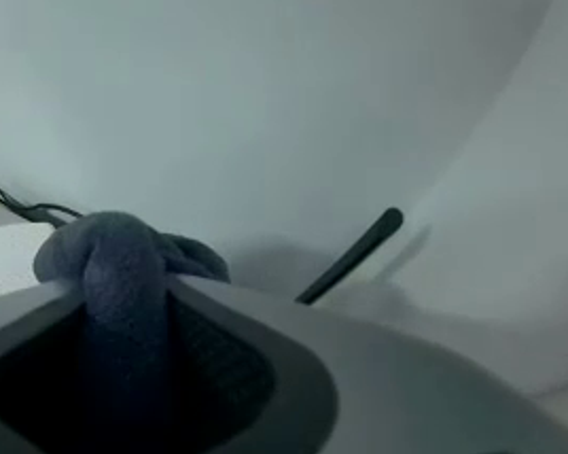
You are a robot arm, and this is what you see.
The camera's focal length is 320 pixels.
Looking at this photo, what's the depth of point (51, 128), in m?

about 0.244 m

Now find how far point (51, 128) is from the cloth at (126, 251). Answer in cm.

about 25.3 cm

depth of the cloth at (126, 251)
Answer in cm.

about 8.9 cm

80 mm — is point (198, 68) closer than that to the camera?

no

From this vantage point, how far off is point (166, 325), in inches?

about 3.6 in

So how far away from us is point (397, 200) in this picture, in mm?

about 229 mm

